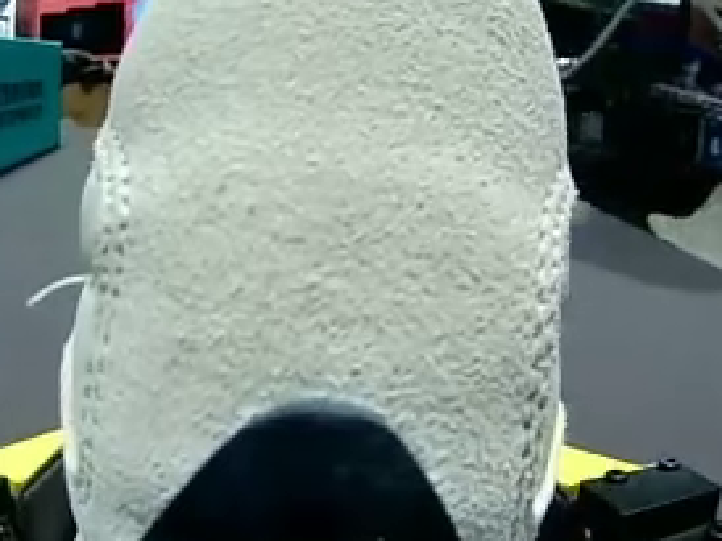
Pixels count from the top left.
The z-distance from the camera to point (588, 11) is 242 cm.
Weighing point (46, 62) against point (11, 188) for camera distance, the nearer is point (11, 188).
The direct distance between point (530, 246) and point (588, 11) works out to 292 cm.
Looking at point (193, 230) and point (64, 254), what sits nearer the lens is point (193, 230).
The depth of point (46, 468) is 8 cm.
